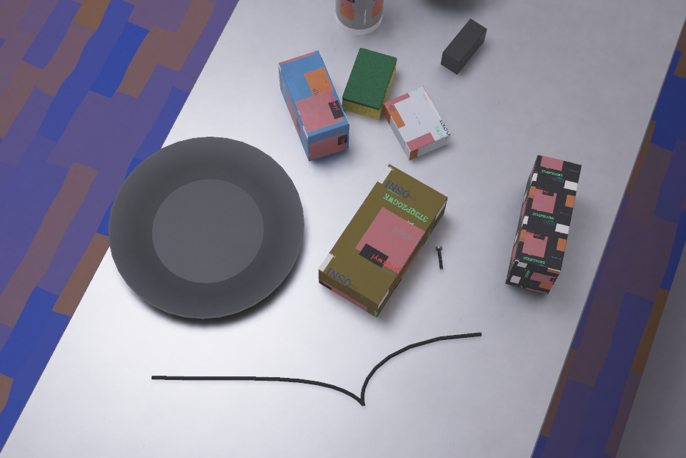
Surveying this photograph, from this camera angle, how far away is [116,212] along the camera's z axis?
1.530 metres

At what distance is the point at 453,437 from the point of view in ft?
4.735

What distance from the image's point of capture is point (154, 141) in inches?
92.52

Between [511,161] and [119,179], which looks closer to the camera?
[511,161]

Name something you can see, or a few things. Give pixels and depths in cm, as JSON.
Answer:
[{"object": "plate", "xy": [206, 227], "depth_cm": 154.2}]

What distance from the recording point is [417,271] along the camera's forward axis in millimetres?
1525

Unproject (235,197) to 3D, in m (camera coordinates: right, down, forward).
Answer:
(-0.148, -0.043, 1.558)

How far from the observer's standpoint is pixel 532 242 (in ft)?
4.738

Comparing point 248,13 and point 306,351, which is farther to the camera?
point 248,13

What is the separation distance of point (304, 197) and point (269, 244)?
3.43 inches

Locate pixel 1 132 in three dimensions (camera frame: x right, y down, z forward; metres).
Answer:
(-0.711, -0.202, 2.355)

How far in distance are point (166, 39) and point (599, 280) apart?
104.5cm

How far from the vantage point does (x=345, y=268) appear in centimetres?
146.5

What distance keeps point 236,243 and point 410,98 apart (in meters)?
0.319

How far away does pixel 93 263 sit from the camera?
2.249 m

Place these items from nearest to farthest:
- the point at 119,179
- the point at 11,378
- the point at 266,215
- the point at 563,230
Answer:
the point at 563,230 → the point at 266,215 → the point at 11,378 → the point at 119,179

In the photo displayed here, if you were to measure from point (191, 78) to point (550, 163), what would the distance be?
112.0 cm

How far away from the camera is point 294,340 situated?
1489 mm
